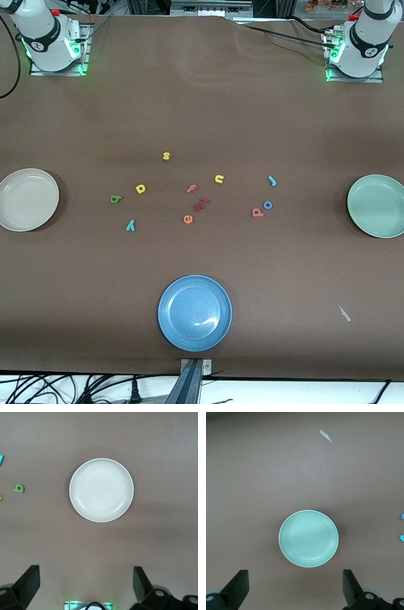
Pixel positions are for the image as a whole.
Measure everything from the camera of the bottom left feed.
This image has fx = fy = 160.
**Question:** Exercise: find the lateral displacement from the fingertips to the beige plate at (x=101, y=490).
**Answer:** Right by 2.5 cm.

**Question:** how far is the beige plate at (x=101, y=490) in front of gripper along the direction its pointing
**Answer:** 35.7 cm.

